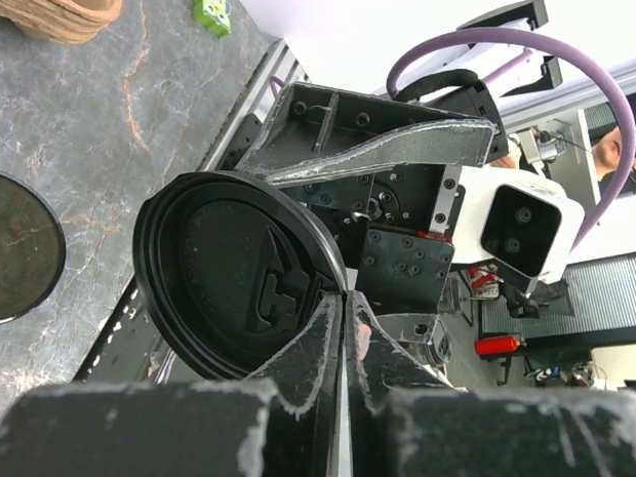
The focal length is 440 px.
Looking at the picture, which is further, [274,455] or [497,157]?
[497,157]

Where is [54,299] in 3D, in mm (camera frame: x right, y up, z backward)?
(-207, -48, -362)

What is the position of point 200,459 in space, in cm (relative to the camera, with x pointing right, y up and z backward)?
(-0.8, -1.5, -3.1)

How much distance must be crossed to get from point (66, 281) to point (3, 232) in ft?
0.289

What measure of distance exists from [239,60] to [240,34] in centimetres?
4.7

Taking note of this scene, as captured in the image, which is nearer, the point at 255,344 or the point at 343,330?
the point at 343,330

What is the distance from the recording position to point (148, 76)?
493 millimetres

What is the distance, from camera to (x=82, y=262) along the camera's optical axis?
1.270 feet

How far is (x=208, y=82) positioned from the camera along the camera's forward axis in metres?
0.573

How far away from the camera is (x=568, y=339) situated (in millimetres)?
3952

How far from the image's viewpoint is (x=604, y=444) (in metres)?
0.029

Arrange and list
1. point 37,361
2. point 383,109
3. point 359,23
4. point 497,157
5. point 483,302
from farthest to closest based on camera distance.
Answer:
point 483,302, point 359,23, point 37,361, point 497,157, point 383,109

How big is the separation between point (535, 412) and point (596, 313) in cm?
468.2

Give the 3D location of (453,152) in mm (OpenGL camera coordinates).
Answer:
(63, 40, -203)

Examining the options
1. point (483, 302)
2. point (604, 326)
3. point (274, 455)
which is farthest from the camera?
point (483, 302)

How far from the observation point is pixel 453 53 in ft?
1.537

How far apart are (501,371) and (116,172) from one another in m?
4.754

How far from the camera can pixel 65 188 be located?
0.390 meters

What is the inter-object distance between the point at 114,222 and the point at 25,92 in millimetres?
125

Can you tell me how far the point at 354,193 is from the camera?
235 millimetres

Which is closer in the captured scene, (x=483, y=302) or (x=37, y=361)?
(x=37, y=361)

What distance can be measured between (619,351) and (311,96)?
15.058ft

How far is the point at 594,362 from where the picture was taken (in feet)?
12.564
